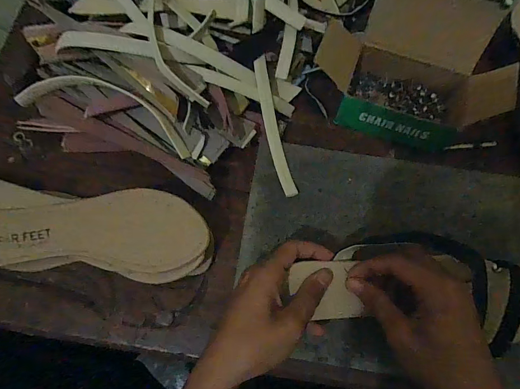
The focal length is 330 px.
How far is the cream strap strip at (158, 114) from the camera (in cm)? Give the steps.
Edge pixels: (15, 97), (191, 155)
True size ≈ 17.6 cm
Size in pixels = sqrt((191 - 15)^2 + (155 - 97)^2) = 185 px
Distance from the camera = focal length * true size / size in pixels = 330 * 17.6 / 185 = 31.4 cm
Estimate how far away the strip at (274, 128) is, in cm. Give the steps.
Edge pixels: (257, 59), (290, 197)
True size ≈ 14.4 cm
Size in pixels = sqrt((290 - 257)^2 + (197 - 59)^2) = 142 px
Distance from the camera = focal length * true size / size in pixels = 330 * 14.4 / 142 = 33.5 cm
